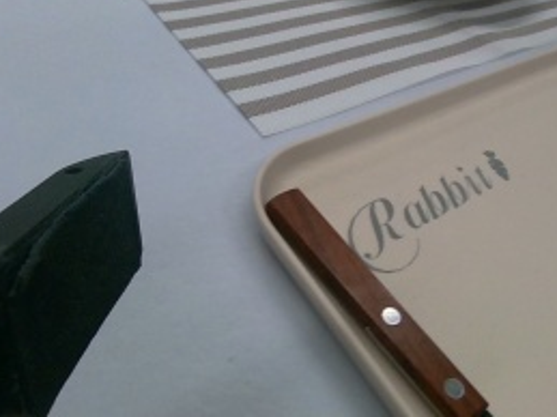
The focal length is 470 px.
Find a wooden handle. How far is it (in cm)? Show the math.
Pixel: (310, 235)
Opposite edges: (359, 324), (393, 294)
Size in pixels = sqrt((393 - 359)^2 + (324 - 294)^2) = 45 px
True size ≈ 1.5 cm
Distance = focal length * true size / size in pixels = 470 * 1.5 / 45 = 15.7 cm
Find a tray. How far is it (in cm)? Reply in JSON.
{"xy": [456, 185], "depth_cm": 21.5}
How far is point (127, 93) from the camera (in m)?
0.232
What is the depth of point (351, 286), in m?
0.156
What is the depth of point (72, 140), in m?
0.204
